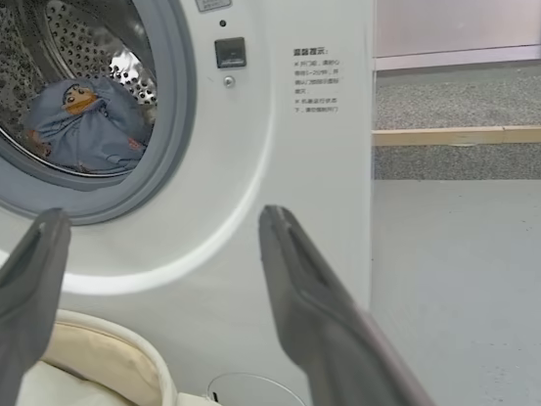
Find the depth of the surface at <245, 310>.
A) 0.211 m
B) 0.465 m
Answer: B)
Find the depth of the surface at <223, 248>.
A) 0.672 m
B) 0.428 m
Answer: B)
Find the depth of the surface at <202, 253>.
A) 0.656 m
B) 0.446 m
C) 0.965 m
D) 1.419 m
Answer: B)
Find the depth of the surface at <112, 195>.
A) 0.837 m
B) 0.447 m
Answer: B)
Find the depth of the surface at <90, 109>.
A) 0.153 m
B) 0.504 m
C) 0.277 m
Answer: B)
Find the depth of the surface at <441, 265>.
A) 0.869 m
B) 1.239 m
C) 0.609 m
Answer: A)
